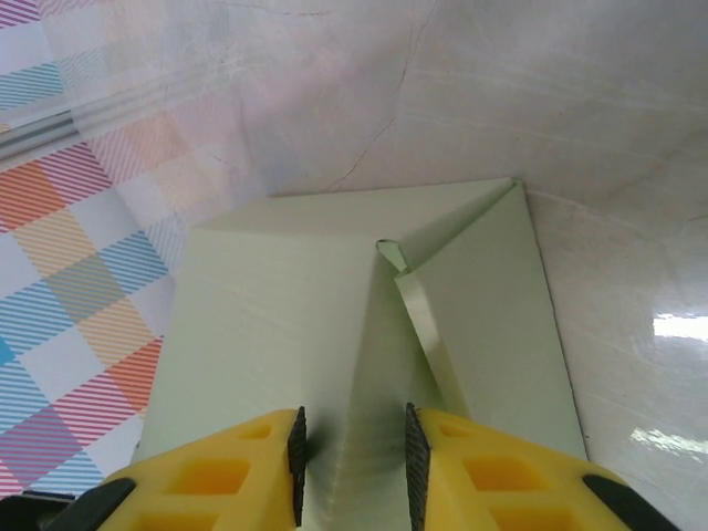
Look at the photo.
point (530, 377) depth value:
11.1cm
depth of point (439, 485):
6.1cm
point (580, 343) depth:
11.2cm
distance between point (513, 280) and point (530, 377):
2.7cm
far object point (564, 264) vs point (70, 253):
point (70, 253)
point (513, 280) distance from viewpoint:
10.4cm
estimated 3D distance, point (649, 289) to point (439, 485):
6.3cm
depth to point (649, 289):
8.9cm
